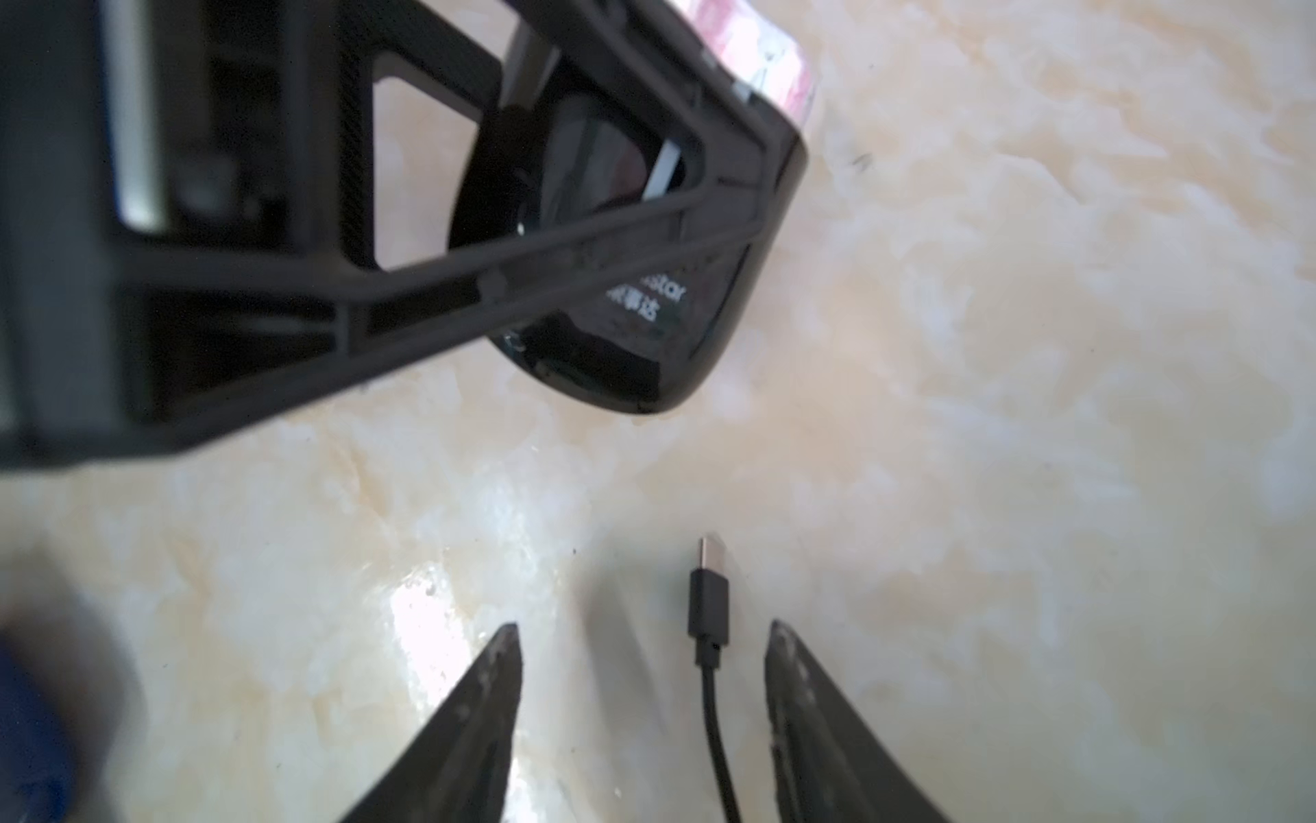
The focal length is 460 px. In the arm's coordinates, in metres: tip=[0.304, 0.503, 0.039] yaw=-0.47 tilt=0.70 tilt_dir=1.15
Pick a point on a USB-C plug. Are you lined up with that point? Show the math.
USB-C plug: pixel (709, 605)
Where the gripper would land if lowered straight down: (649, 632)
Offset right in the picture ≈ 0.016 m
Offset up in the picture ≈ 0.007 m
Picture right, in the arm's axes = (cos(yaw), sin(yaw)) = (cos(-0.47), sin(-0.47)) = (0.892, -0.453)
Picture up, in the arm's axes = (-sin(yaw), cos(yaw)) = (0.453, 0.892)
Move = offset right · picture right + offset up · picture up = 0.016 · (0.892, -0.453) + 0.007 · (0.453, 0.892) = (0.017, -0.001) m
Goal = tip + move = (0.304, 0.503) + (0.017, -0.001) = (0.321, 0.502) m
Length of the move = √(0.017² + (-0.001)²) = 0.017 m
Lined up (within 0.02 m)? 0.017 < 0.02, so yes
